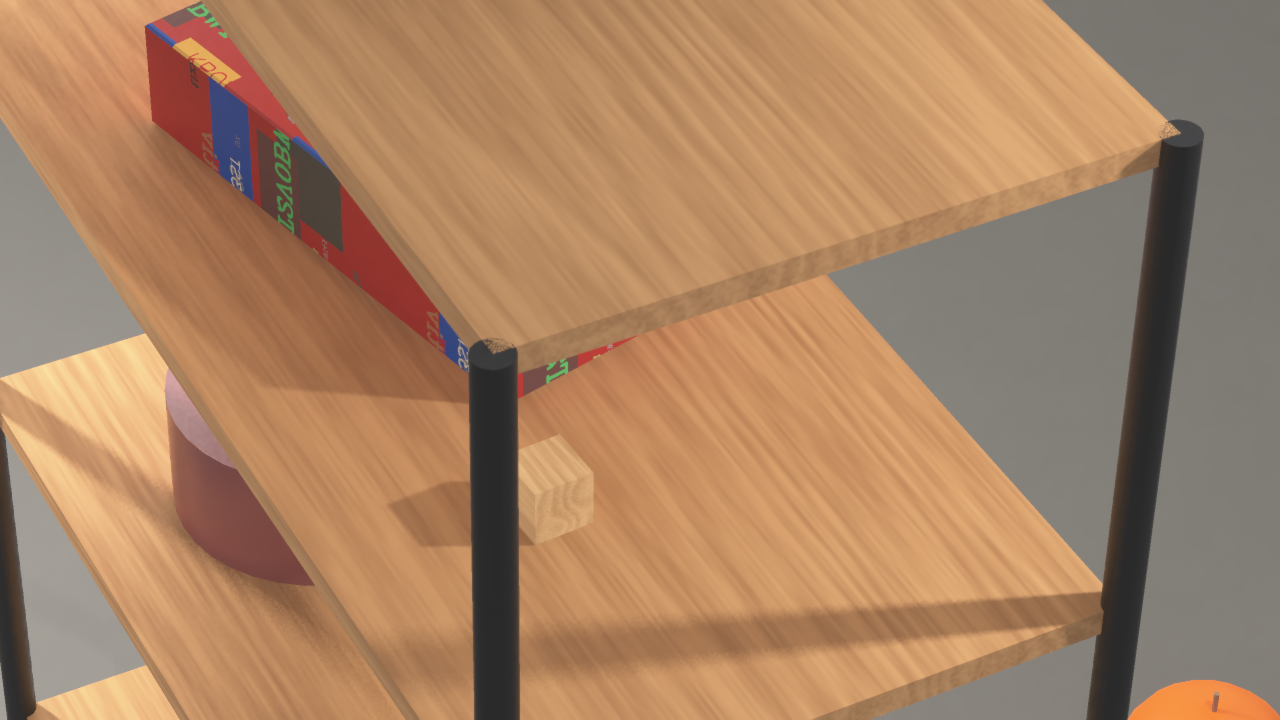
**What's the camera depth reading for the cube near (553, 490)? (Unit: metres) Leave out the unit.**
1.14

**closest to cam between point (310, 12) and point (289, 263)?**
point (310, 12)

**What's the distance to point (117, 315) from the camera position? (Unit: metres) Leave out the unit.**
2.04

